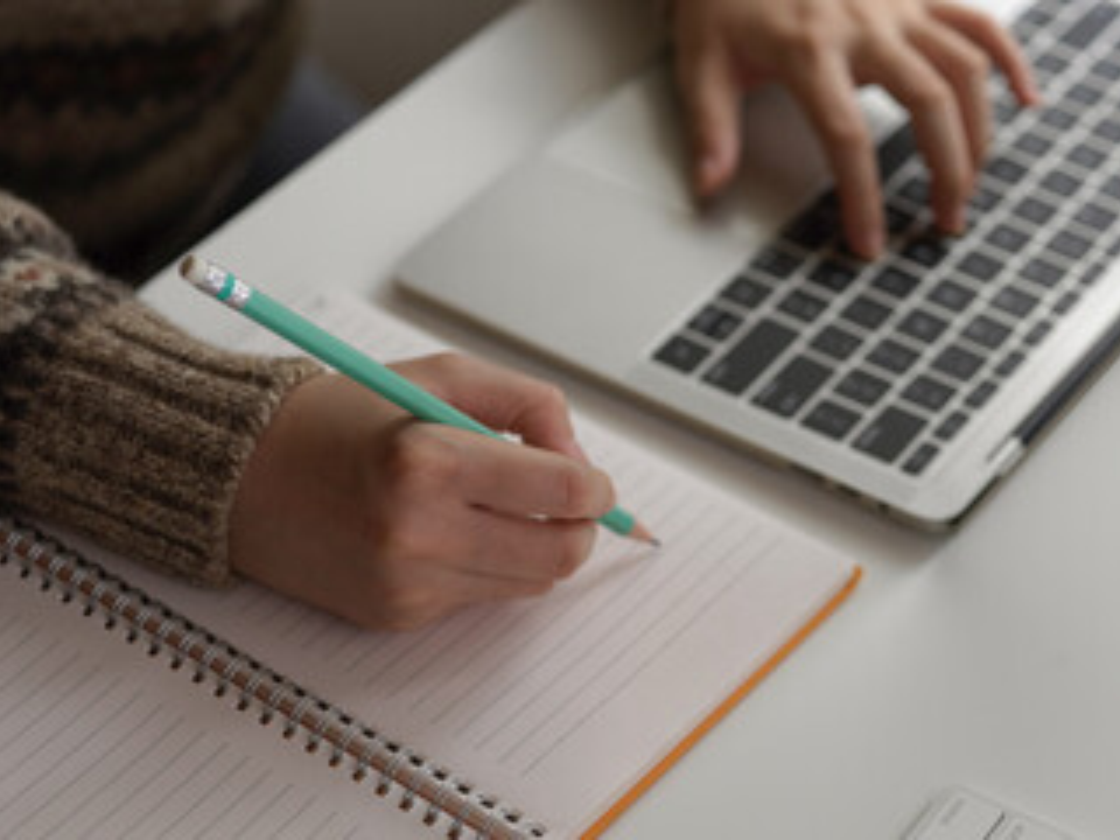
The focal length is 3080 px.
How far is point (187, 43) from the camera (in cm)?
126.4
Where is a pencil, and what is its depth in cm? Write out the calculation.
Position in the image: (355, 365)
Edge pixels: (180, 264), (659, 544)
Size in pixels = √((659 − 180)² + (544 − 264)²) = 555 px
Actual size ≈ 16.5 cm
Distance = focal length × actual size ÷ size in pixels = 3080 × 16.5 ÷ 555 = 91.6 cm
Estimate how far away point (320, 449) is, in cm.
96.1
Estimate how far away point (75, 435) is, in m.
0.975
